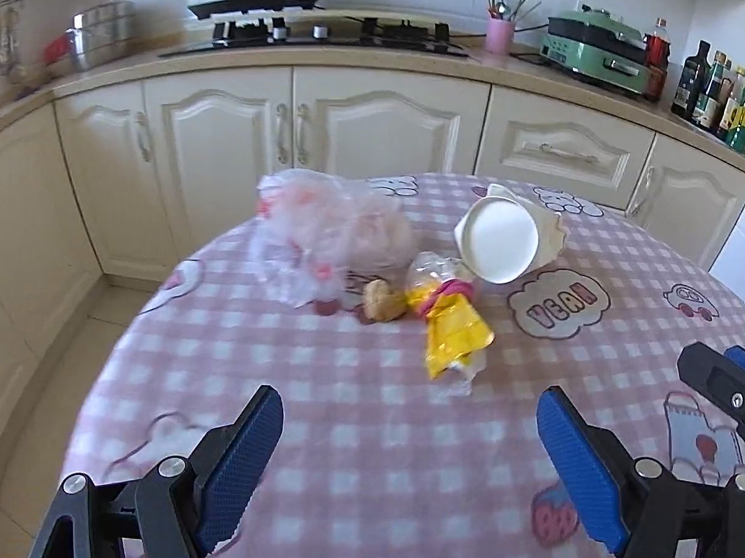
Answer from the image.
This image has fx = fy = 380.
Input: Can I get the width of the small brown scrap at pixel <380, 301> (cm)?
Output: 2.7 cm
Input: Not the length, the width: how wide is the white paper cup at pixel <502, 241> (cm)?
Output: 6.3 cm
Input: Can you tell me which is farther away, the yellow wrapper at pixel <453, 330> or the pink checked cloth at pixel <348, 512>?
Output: The yellow wrapper
